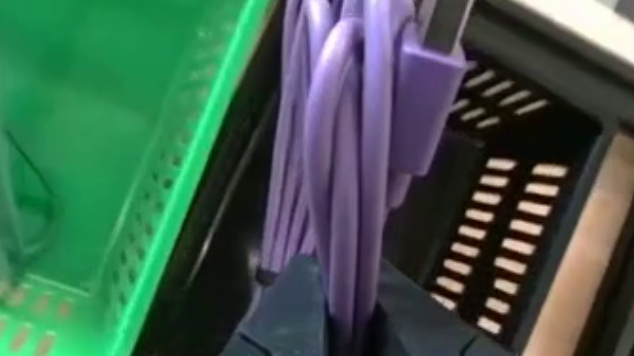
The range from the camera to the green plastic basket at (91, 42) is 8 inches.
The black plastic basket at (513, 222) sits 8 inches from the camera.
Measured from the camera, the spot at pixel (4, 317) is 7 inches away.
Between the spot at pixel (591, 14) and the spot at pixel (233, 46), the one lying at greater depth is the spot at pixel (591, 14).
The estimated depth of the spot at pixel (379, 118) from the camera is 3 inches.
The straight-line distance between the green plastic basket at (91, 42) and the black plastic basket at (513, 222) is 6 inches.
